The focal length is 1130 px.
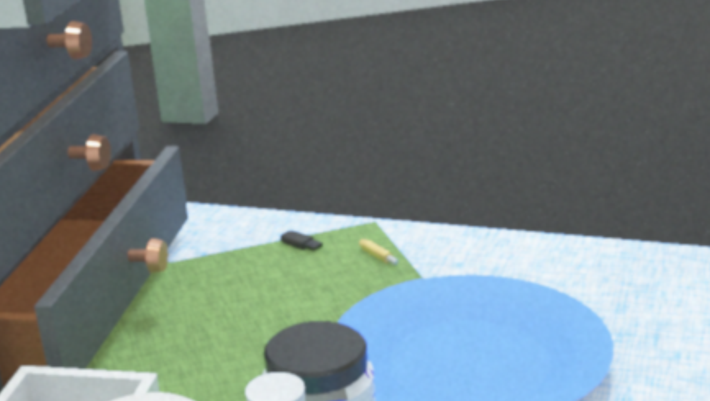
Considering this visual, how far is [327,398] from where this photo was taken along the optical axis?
61.8 centimetres

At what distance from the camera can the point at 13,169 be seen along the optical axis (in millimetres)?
766

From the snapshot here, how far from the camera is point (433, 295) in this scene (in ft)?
2.868

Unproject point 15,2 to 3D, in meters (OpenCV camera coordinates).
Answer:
(-0.200, -0.117, 0.659)

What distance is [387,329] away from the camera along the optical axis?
2.762 ft

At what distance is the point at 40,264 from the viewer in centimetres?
95.9

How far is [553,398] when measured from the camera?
74.2 centimetres

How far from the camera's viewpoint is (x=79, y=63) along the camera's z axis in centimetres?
87.1

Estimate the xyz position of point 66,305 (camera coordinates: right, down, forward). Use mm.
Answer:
(-200, 73, 771)

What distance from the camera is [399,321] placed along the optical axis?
33.52 inches

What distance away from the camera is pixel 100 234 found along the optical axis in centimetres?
84.2
